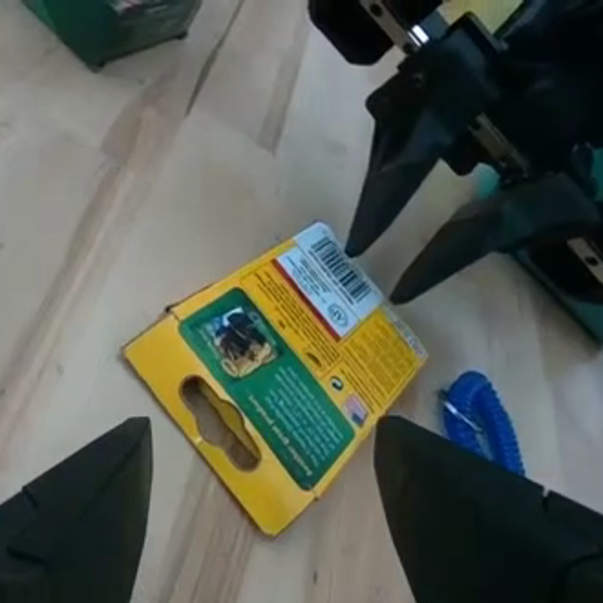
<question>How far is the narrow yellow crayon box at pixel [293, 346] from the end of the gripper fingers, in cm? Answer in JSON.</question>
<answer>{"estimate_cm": 8.9}</answer>
